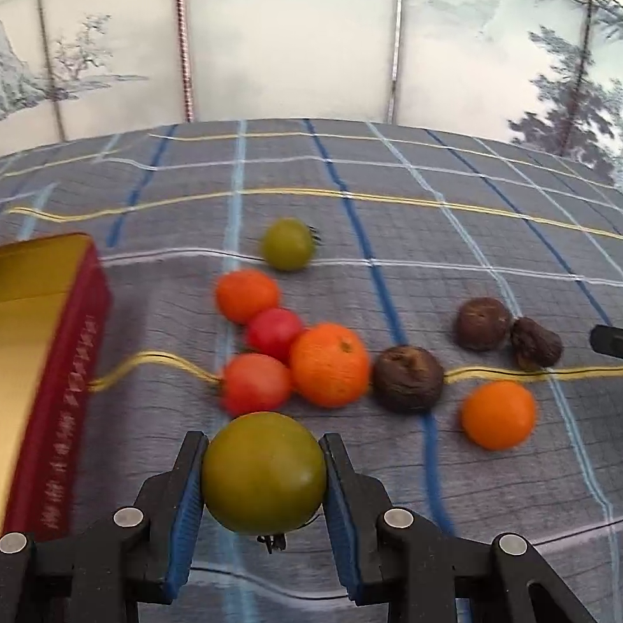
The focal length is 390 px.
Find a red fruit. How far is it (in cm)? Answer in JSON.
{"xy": [257, 382], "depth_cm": 17.3}
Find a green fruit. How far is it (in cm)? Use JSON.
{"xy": [264, 468], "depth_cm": 9.5}
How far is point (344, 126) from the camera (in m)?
0.540
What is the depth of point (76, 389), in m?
0.182
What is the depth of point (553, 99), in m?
0.634
